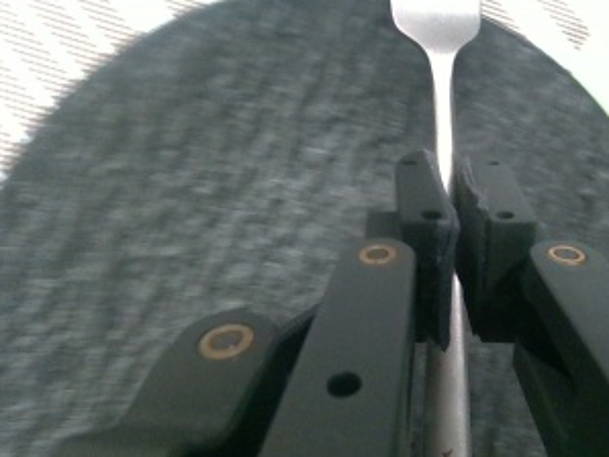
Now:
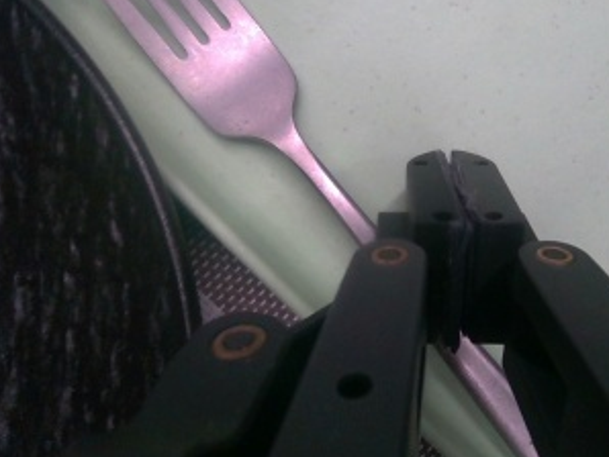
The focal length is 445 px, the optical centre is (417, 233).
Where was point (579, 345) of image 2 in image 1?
on the gripper
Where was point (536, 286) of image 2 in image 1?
on the gripper
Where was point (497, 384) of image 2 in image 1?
out of view
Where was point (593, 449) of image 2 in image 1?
on the gripper
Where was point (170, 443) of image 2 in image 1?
on the gripper
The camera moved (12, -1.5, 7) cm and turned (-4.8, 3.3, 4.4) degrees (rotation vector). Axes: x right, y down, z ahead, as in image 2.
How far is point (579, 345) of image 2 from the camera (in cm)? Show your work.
Match in image 1: it moves with the camera, so can't triangulate
Estimated depth: about 5.9 cm
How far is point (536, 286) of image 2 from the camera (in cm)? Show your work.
Match in image 1: it moves with the camera, so can't triangulate
Estimated depth: about 7.2 cm
